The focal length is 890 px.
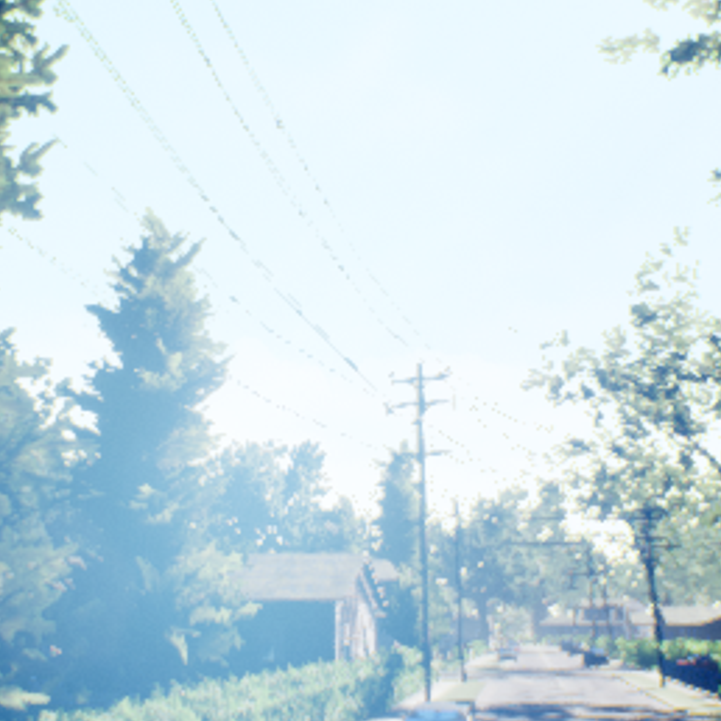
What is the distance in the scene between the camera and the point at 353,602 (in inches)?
1625

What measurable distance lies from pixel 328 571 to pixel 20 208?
33.5 m

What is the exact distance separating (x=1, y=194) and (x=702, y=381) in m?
45.2

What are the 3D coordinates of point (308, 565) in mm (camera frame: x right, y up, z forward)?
(-2529, -9440, 40700)

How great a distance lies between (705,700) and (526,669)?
1378 inches

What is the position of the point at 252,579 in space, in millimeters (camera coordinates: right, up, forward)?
(-4868, -9669, 38851)

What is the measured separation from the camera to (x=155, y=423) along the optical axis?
35704mm

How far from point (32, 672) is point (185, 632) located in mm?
26714

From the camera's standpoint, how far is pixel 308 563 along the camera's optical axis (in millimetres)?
41168

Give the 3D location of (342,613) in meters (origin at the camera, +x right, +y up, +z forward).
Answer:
(-0.95, -10.98, 38.59)

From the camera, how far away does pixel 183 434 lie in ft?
115

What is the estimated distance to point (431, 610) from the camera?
52.9 meters

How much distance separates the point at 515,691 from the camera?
2020 inches

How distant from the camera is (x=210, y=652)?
108 ft

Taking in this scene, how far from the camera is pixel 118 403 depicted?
35655 mm

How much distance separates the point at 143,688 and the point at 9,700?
28.0 meters

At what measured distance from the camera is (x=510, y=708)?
40522 millimetres
